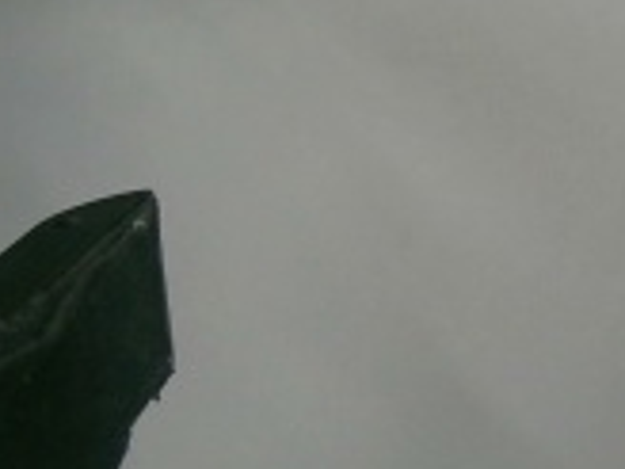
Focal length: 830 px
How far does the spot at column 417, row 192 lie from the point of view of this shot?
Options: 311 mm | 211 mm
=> 211 mm
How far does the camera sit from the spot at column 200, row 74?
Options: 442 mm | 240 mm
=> 240 mm
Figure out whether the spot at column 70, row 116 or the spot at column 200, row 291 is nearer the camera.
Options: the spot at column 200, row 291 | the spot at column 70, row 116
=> the spot at column 200, row 291
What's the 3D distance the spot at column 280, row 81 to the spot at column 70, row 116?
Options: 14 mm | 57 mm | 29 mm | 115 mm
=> 57 mm
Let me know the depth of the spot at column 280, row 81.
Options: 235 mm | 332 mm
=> 235 mm
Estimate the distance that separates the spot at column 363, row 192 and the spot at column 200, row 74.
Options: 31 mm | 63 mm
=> 63 mm
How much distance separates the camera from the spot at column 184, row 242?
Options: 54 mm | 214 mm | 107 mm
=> 214 mm
